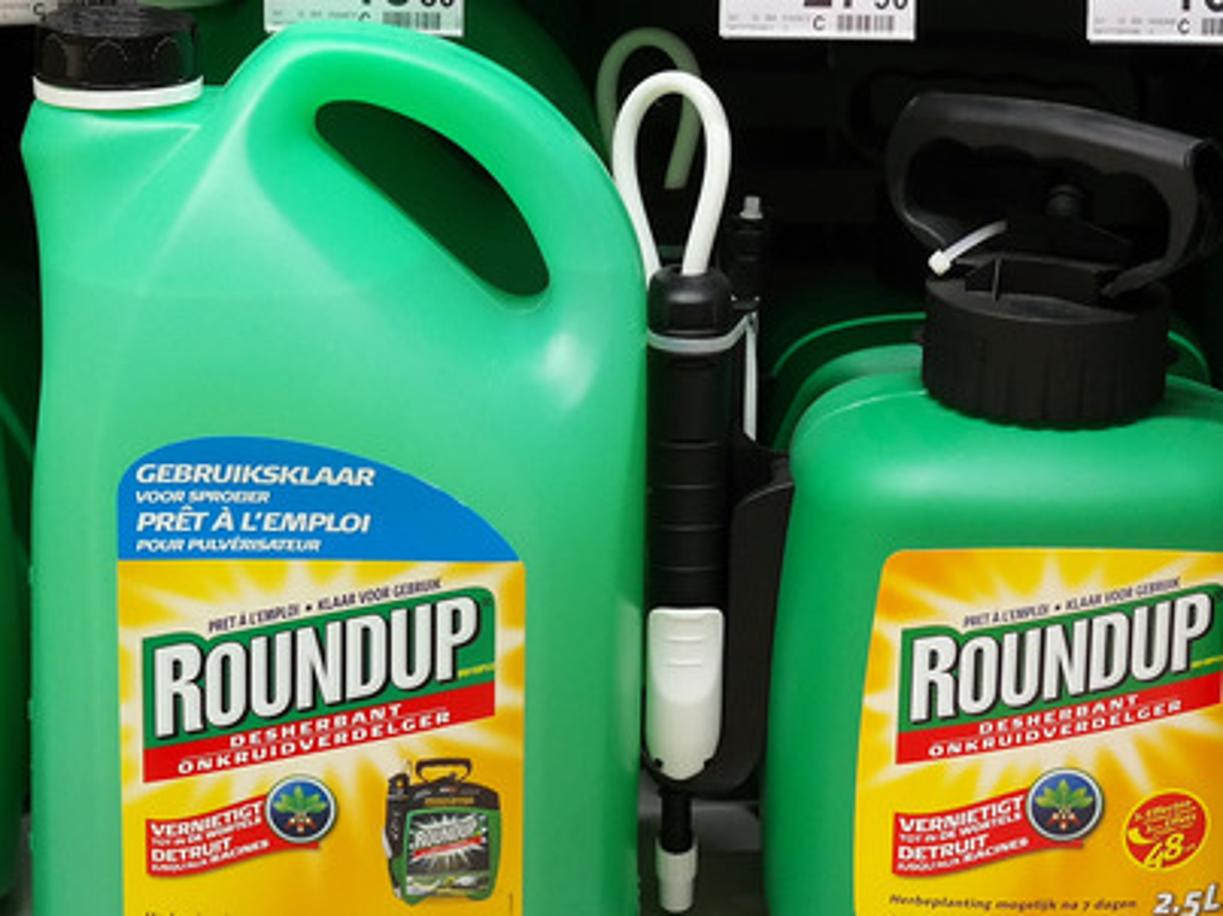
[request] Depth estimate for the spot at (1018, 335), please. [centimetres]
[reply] It's about 126.2 centimetres away.
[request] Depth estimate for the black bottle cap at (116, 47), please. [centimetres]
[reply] It's about 120.4 centimetres away.
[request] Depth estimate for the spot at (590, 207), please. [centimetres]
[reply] It's about 124.7 centimetres away.
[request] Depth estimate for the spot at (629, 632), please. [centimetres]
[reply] It's about 128.7 centimetres away.
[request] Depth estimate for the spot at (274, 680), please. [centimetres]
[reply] It's about 125.5 centimetres away.
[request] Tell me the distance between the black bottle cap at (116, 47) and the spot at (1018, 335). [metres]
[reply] 0.288 metres
